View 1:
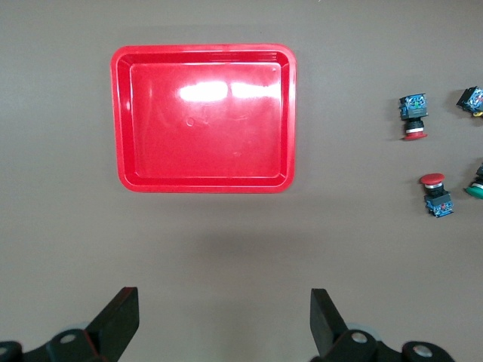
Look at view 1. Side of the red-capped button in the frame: right.
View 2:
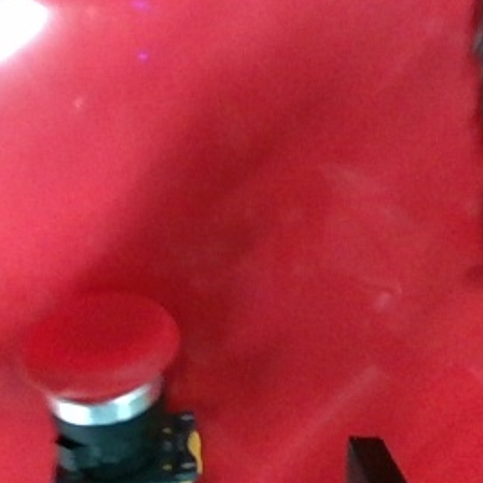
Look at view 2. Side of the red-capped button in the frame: left.
